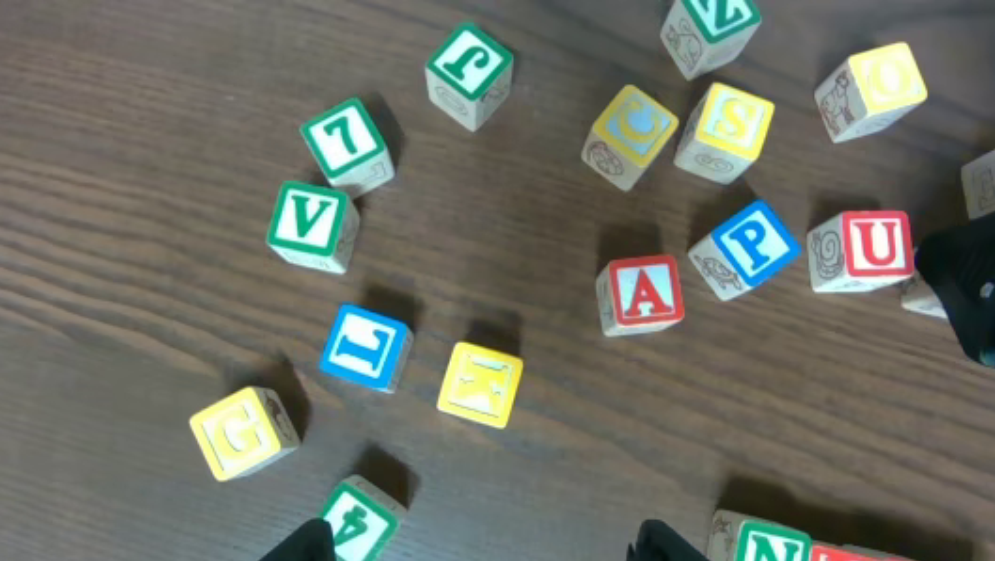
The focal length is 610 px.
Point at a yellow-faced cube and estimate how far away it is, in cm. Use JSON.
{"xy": [241, 426], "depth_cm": 25.4}
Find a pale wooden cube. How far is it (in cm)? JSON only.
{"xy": [726, 128], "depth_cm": 27.2}
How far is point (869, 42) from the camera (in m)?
0.311
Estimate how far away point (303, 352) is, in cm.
28.8
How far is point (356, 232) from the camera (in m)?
0.290
